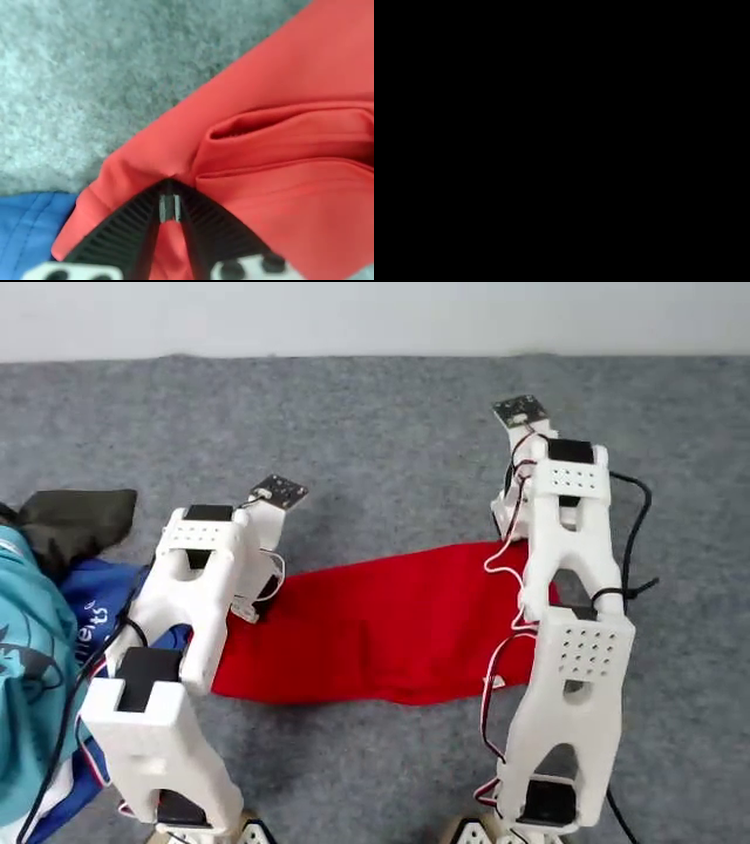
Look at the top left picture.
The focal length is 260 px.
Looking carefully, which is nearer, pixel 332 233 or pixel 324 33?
pixel 324 33

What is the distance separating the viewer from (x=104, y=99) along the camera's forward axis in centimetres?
10.3

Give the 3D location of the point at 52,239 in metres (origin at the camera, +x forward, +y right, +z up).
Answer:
(0.104, -0.052, -0.039)

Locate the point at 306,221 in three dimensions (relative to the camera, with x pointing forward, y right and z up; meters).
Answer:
(0.121, 0.055, -0.037)

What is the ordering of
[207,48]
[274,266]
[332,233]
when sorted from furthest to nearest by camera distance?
1. [332,233]
2. [207,48]
3. [274,266]

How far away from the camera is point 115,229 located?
92mm

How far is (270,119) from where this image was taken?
0.330 ft

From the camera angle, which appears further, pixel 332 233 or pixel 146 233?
pixel 332 233

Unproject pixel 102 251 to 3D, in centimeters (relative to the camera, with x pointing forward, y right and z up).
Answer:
(8.3, -2.6, -3.5)

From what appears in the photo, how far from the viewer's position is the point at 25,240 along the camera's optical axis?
10.2 centimetres

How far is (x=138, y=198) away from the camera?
10.8 cm

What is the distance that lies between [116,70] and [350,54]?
84mm

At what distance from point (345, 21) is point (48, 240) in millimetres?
135

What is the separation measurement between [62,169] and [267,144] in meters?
0.088

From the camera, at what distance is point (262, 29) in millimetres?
94

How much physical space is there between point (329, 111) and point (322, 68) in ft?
0.053

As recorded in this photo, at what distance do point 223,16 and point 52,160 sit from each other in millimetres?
90

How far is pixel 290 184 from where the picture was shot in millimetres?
114

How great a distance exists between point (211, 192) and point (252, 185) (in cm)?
1.8

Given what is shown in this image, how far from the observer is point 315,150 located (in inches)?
4.24

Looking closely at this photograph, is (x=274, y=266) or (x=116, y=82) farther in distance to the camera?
(x=116, y=82)

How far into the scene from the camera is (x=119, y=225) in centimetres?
9.4

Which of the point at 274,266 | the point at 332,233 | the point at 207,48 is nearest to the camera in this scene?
the point at 274,266
